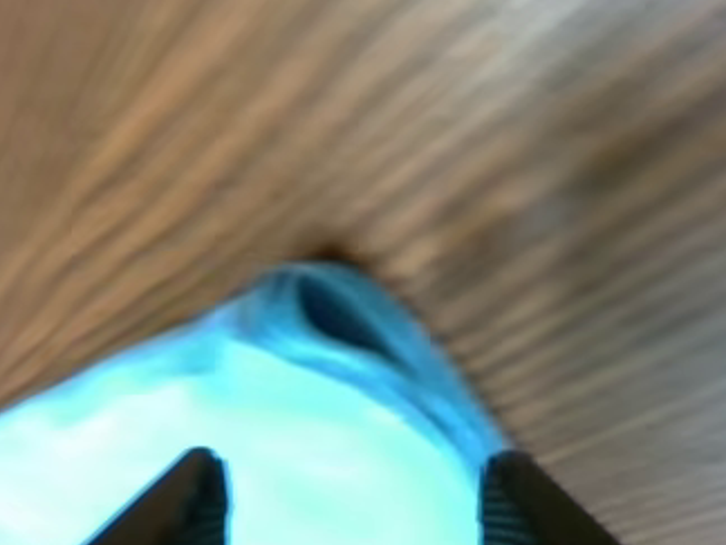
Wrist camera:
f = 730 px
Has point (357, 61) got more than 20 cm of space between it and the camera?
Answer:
Nope
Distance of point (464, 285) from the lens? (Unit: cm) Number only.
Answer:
13.6
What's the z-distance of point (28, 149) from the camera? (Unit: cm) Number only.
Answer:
17.8
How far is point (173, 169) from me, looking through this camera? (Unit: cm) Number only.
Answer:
15.7
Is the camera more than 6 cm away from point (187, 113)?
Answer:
Yep
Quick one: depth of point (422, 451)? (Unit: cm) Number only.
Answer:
16.0
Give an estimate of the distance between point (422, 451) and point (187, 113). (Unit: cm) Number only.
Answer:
8.7
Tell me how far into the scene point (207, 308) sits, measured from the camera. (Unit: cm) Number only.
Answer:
17.4
